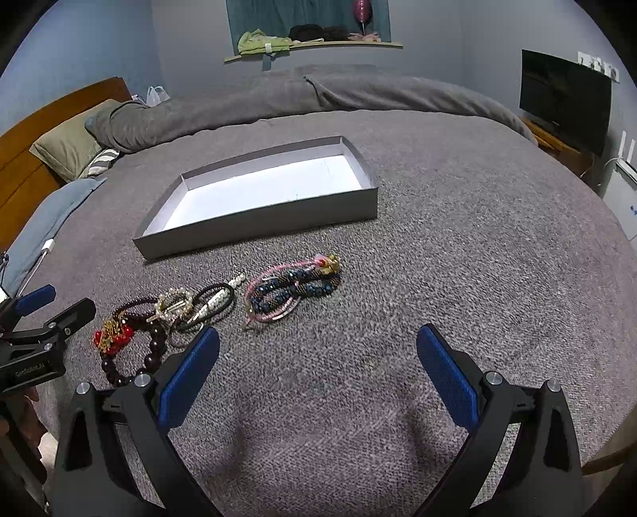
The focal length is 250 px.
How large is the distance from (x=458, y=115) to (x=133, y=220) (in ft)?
3.052

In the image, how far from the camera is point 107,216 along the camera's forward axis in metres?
0.393

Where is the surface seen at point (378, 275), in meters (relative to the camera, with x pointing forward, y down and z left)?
(0.191, 0.012, -0.050)

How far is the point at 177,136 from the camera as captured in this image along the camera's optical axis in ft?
2.416

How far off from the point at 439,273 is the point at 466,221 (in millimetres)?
93

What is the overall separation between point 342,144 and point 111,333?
1.329 feet

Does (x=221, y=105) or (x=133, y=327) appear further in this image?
(x=221, y=105)

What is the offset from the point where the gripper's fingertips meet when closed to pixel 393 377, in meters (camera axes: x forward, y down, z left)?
(0.010, 0.038, -0.049)

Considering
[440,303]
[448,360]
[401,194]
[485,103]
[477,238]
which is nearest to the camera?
[448,360]

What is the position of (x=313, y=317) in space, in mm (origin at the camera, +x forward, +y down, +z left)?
(174, 40, 2)

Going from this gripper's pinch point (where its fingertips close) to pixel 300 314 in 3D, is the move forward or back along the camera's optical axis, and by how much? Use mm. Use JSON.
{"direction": "forward", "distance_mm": 51}

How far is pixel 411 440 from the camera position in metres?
0.111

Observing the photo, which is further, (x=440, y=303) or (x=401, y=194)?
(x=401, y=194)

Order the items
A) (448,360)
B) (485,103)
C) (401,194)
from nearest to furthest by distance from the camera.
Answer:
1. (448,360)
2. (401,194)
3. (485,103)

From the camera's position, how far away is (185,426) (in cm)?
12.4

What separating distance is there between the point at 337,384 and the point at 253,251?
0.496ft

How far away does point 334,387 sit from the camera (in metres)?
0.140

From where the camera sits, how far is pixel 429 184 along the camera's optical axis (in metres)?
0.289

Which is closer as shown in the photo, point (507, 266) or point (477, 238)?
point (507, 266)

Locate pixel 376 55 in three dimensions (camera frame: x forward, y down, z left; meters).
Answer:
(1.572, -1.861, -0.551)

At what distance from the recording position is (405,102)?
615 millimetres

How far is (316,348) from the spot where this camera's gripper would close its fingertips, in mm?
34

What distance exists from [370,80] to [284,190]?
0.618 metres

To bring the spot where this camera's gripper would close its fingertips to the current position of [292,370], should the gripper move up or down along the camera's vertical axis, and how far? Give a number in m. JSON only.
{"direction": "down", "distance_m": 0.035}

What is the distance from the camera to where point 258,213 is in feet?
0.765

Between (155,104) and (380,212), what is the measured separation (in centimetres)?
223.3

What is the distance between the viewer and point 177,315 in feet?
0.599
